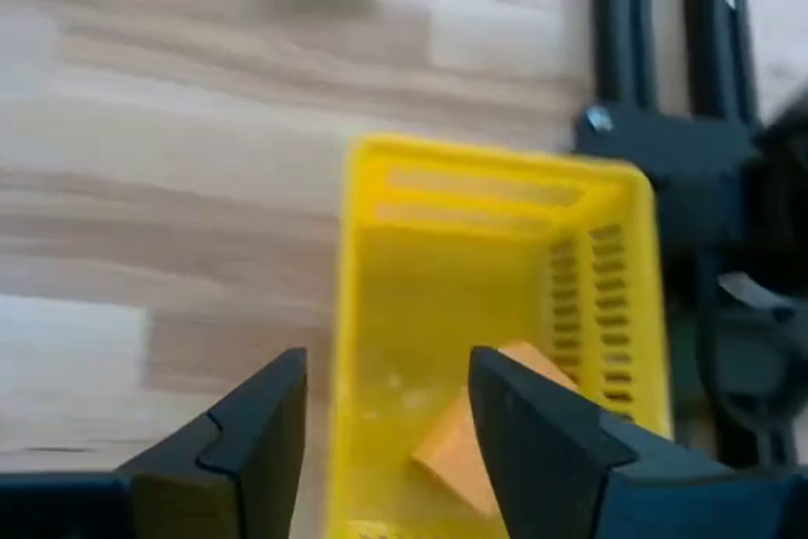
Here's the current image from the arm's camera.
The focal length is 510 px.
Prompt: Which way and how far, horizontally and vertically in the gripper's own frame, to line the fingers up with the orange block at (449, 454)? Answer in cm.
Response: right 3 cm, down 6 cm

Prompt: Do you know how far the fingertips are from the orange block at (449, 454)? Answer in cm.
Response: roughly 9 cm

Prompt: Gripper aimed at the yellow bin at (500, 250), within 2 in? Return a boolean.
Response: false

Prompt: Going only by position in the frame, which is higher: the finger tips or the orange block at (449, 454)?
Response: the finger tips

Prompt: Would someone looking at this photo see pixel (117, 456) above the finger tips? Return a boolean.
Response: false

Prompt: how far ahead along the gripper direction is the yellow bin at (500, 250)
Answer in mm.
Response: roughly 129 mm

